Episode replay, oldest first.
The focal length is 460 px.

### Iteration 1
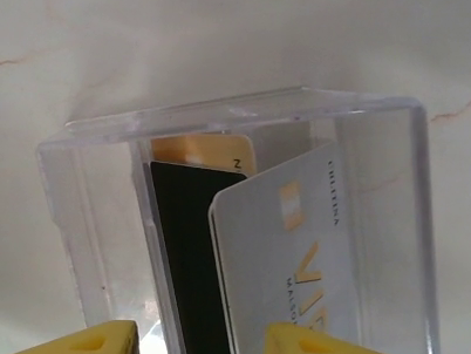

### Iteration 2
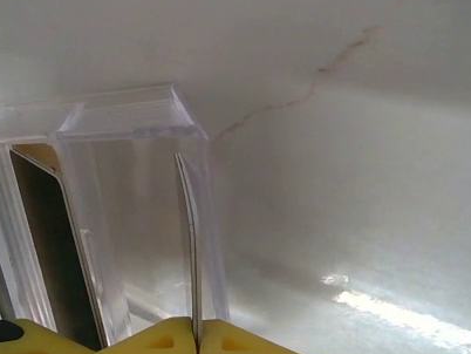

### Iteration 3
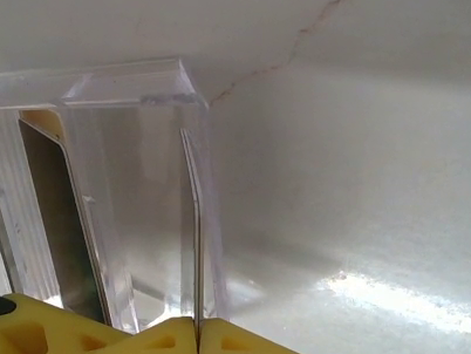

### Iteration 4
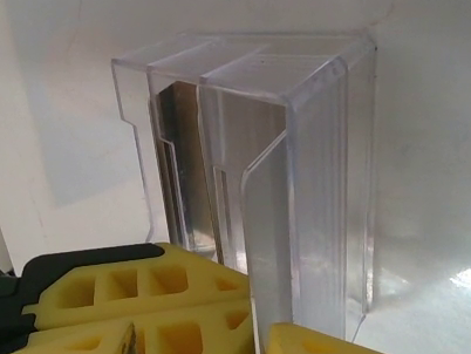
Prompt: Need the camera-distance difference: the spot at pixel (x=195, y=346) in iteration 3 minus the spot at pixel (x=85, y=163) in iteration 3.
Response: about -0.083 m

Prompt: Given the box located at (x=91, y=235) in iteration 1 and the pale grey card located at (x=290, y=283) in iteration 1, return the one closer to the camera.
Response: the pale grey card

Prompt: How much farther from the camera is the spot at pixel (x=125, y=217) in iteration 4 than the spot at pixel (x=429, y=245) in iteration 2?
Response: 0.177 m

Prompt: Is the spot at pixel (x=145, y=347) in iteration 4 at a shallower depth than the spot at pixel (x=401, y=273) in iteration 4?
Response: yep

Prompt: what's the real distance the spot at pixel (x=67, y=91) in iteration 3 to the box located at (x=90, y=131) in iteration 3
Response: about 0.018 m

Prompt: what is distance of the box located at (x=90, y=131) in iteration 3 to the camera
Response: about 0.160 m

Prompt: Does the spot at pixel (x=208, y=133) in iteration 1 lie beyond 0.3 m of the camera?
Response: nope

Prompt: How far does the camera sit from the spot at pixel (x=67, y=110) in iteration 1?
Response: about 0.171 m

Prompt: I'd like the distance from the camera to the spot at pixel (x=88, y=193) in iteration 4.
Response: about 0.342 m

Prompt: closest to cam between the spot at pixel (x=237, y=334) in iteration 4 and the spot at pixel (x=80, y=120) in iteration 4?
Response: the spot at pixel (x=237, y=334) in iteration 4

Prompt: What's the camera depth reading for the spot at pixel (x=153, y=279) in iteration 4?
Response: about 0.122 m

